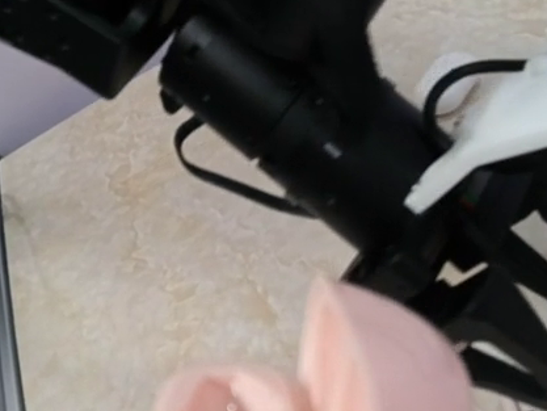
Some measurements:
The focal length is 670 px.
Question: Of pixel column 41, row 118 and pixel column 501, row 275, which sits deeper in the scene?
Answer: pixel column 41, row 118

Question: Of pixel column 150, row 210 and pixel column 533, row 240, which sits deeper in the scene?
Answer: pixel column 150, row 210

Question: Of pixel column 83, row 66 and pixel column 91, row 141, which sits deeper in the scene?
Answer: pixel column 91, row 141

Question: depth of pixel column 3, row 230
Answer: approx. 25.5 inches

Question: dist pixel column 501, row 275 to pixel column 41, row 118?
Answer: approx. 28.5 inches

